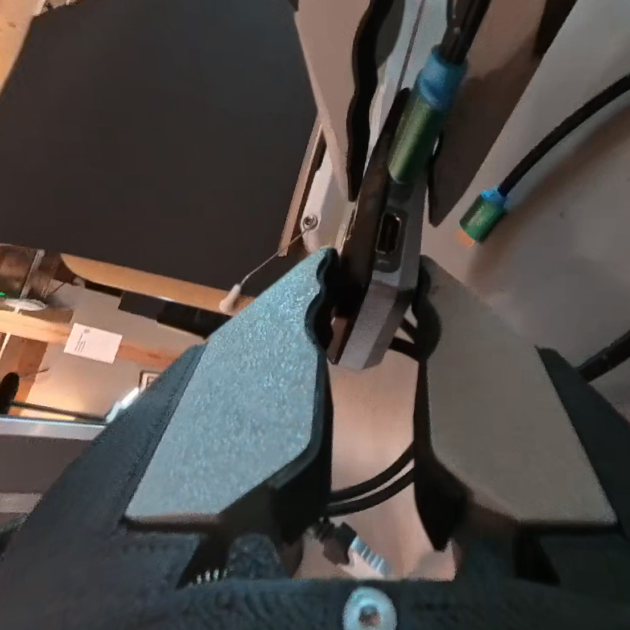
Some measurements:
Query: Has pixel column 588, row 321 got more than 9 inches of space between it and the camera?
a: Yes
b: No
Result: b
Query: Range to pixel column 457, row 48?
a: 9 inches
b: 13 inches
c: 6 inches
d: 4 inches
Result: d
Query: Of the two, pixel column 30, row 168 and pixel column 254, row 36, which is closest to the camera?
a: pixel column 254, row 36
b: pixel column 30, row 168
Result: a
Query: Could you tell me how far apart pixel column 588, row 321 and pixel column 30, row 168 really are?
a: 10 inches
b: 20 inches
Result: b
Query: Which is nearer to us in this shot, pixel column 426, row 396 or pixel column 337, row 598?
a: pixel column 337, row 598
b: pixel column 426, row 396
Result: a
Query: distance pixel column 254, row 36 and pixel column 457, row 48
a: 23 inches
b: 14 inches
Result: b
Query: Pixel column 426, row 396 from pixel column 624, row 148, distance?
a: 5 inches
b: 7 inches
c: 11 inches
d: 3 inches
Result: b
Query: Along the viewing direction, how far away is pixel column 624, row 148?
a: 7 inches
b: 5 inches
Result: a
